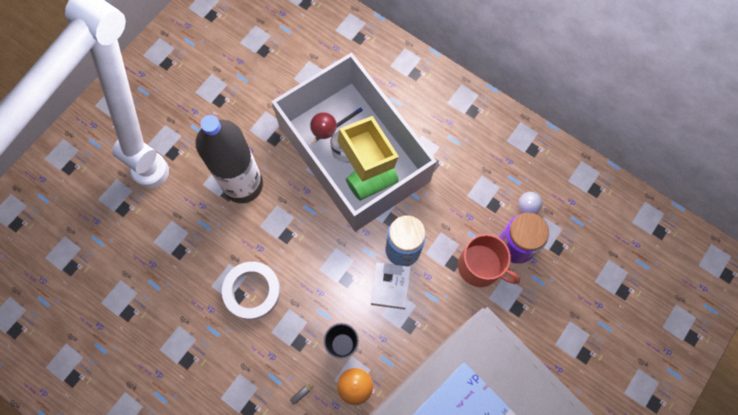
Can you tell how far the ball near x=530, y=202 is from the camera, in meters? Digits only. 1.32
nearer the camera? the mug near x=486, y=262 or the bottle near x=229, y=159 bottle
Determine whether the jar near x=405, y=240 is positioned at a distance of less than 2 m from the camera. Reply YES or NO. YES.
